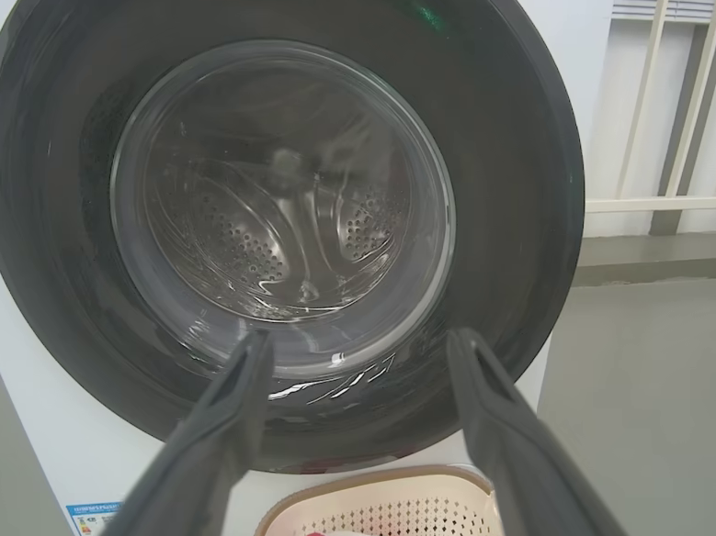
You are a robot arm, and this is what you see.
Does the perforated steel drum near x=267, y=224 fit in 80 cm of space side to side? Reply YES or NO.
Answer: YES.
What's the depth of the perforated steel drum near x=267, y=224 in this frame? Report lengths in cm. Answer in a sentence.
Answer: The perforated steel drum near x=267, y=224 lies at roughly 46.5 cm from the camera.
